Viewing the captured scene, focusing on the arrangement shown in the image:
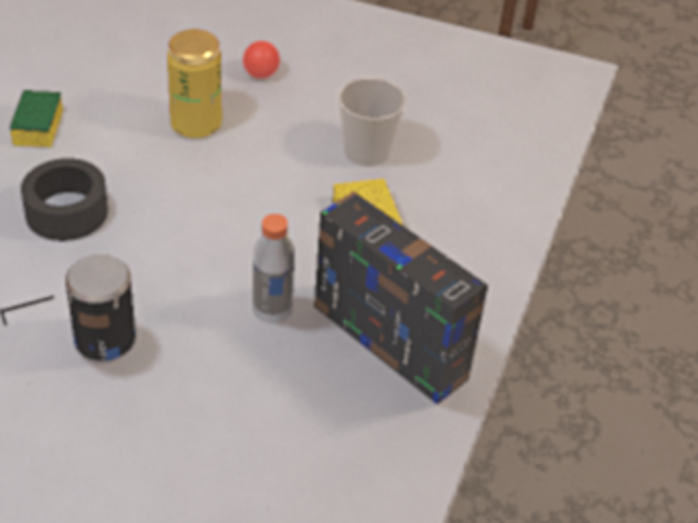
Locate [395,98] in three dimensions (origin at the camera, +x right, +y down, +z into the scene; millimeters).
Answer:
(64, -222, 1623)

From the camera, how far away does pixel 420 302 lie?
1281 millimetres

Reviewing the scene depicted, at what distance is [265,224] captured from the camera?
4.385 ft

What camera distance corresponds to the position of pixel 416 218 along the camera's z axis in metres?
1.571

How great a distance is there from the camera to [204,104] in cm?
161.3

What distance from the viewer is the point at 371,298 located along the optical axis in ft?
4.413

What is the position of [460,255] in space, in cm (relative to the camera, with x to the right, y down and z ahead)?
(14.1, -0.8, 152.8)

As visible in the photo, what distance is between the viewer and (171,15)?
1.873 m

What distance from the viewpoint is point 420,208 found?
1585mm

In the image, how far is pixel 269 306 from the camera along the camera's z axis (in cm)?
140.3

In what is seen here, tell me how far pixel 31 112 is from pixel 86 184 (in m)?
0.165

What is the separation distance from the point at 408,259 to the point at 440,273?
39 mm

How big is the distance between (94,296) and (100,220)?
0.812 ft

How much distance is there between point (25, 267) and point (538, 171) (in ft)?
2.302

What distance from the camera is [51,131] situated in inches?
63.69

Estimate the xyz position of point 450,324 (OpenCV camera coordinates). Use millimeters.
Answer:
(105, 65, 1261)
